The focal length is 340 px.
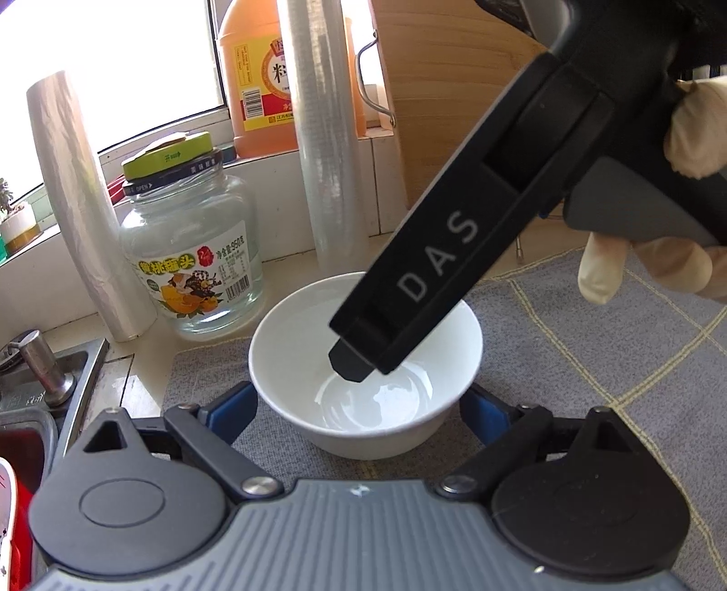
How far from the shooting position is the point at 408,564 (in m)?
0.037

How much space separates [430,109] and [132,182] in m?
0.244

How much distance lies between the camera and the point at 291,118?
286 mm

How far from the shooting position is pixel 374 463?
0.154 m

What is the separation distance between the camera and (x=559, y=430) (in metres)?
0.085

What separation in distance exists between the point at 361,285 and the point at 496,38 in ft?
1.134

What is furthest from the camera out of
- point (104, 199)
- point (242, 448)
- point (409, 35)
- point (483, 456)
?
point (409, 35)

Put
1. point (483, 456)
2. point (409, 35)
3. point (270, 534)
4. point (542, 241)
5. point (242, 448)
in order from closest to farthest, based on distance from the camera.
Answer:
point (270, 534), point (483, 456), point (242, 448), point (409, 35), point (542, 241)

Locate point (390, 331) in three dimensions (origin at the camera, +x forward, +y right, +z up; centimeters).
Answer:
(7.3, 0.6, -0.6)

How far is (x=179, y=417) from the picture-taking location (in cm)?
8.8

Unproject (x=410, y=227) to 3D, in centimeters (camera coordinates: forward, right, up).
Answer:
(6.3, 0.9, 1.5)

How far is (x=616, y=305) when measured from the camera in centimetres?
22.5

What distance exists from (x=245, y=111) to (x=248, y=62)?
0.051 meters

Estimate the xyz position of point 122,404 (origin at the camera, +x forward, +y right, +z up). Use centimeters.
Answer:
(19.8, -17.6, -7.3)

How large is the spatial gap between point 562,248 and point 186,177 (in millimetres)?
348

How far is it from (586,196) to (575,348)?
0.531 feet

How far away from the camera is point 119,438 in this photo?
2.91 inches

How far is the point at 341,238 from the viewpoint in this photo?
0.901 feet

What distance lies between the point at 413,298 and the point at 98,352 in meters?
0.305

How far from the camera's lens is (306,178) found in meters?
0.249

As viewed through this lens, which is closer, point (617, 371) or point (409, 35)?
point (617, 371)

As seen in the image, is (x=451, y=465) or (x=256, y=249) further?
(x=256, y=249)

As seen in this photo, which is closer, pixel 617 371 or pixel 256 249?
pixel 617 371
